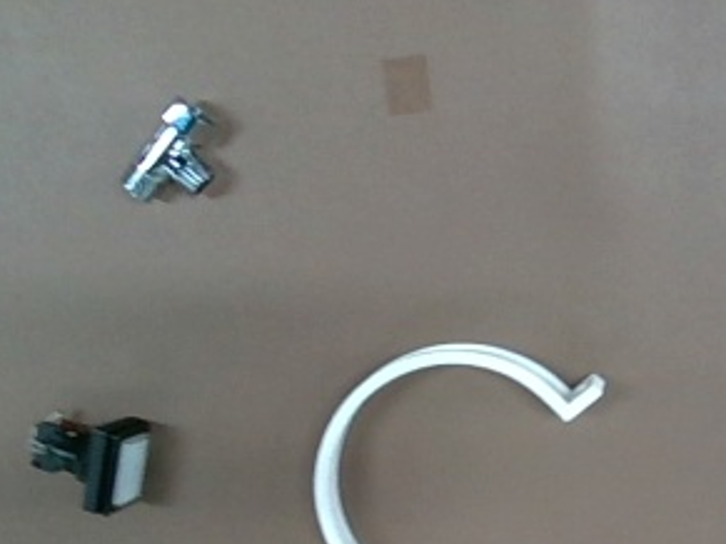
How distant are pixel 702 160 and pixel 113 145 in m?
0.320

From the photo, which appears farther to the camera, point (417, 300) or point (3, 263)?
point (3, 263)

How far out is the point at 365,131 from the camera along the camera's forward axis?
53.7 centimetres

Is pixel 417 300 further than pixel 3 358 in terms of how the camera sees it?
No

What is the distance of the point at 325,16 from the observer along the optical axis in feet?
1.756

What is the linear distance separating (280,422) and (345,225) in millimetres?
119

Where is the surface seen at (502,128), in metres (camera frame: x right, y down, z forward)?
(0.076, -0.076, 0.523)

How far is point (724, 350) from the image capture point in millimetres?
511

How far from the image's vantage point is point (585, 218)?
0.519 meters

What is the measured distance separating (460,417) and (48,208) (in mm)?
257

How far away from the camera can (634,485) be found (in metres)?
0.528

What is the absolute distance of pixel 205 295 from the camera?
56.3cm

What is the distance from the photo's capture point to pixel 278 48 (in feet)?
1.777

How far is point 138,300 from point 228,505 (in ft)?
0.420

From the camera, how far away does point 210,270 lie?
56.1cm

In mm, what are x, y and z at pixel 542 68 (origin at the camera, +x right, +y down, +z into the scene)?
(96, -107, 516)

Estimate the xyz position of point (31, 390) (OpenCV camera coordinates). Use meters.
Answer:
(-0.188, 0.070, 0.588)

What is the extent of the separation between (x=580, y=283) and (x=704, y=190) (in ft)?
0.274

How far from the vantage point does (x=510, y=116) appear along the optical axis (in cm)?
52.2

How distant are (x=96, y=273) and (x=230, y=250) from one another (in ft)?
0.258

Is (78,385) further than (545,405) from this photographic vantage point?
Yes
